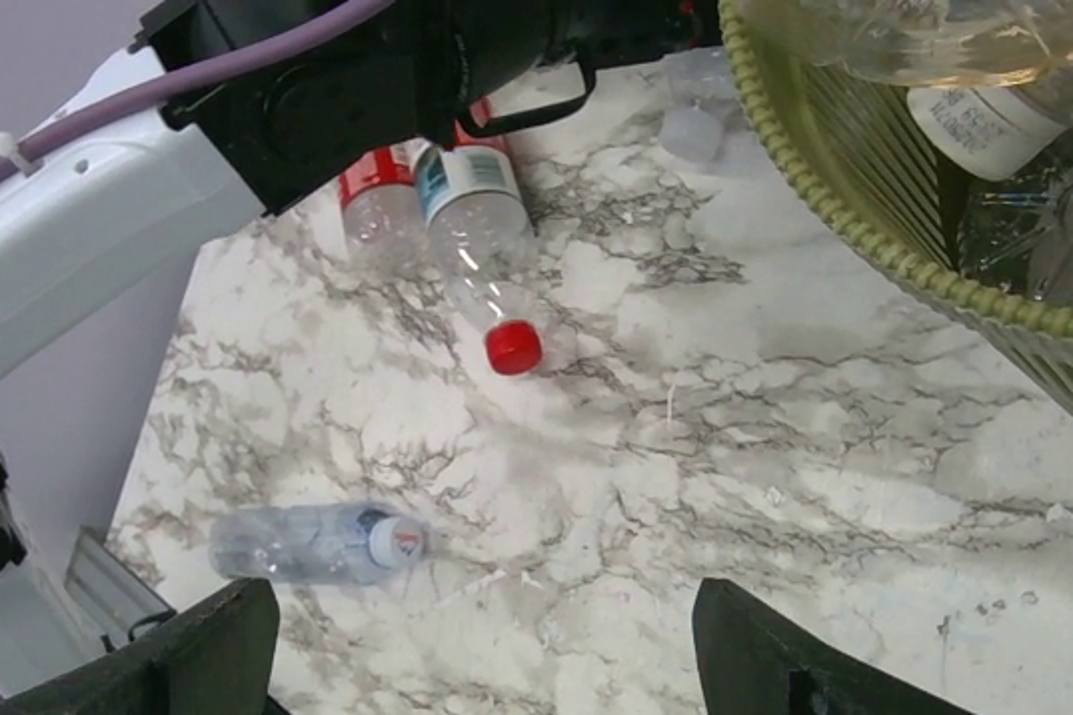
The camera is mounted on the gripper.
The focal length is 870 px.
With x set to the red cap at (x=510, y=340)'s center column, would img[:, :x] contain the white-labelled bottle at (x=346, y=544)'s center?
yes
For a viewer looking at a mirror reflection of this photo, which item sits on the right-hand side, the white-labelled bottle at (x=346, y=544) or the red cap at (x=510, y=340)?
the white-labelled bottle
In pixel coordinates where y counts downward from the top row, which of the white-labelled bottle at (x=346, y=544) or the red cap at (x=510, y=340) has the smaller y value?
the red cap
